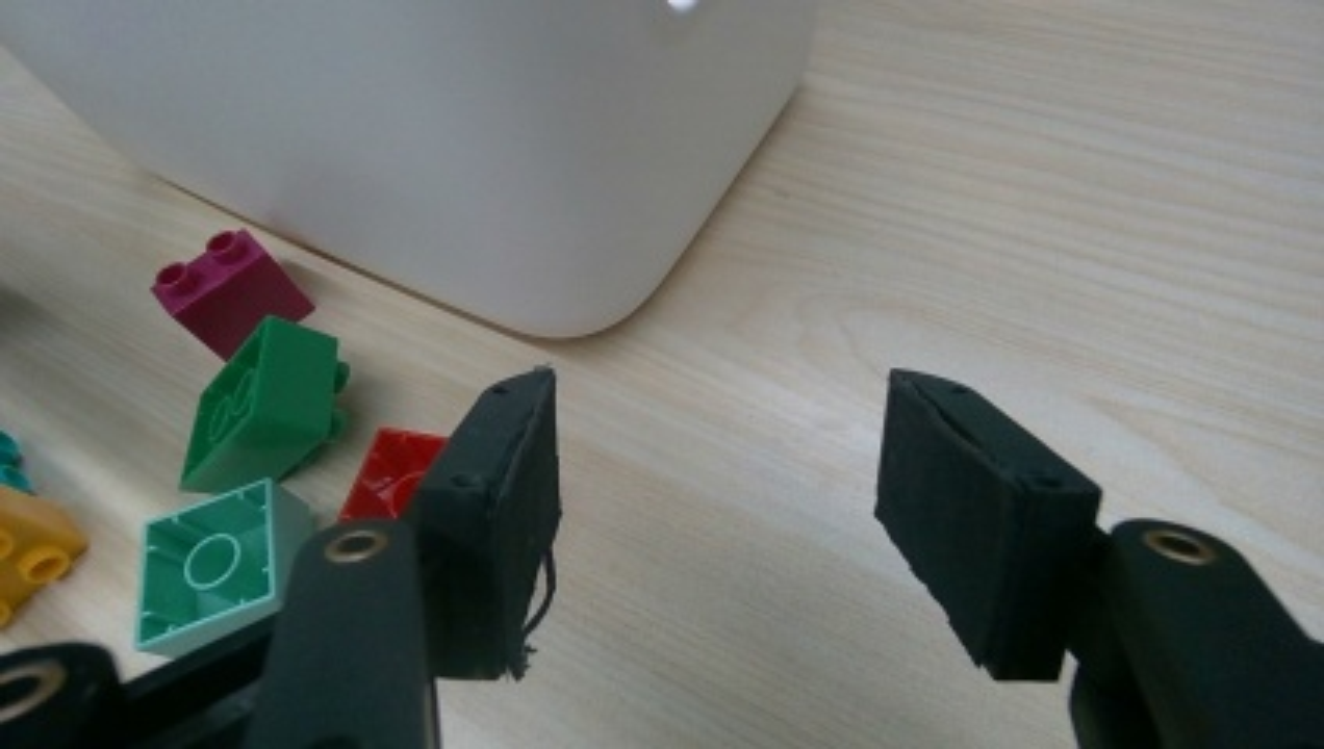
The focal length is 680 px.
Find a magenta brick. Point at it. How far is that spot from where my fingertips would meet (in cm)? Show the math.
Where the fingertips would meet: at (714, 413), depth ≈ 11.2 cm
Magenta brick: at (223, 288), depth ≈ 19.9 cm
Forward = object depth − fingertip depth = 19.9 − 11.2 = 8.7 cm
Right of the fingertips ≈ -13.8 cm
Down from the fingertips ≈ -3.2 cm
Distance = √(forward² + right² + down²) = √(8.7² + (-13.8)² + (-3.2)²) = 16.6 cm
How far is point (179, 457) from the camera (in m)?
0.200
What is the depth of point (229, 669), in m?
0.062
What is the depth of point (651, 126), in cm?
15.6
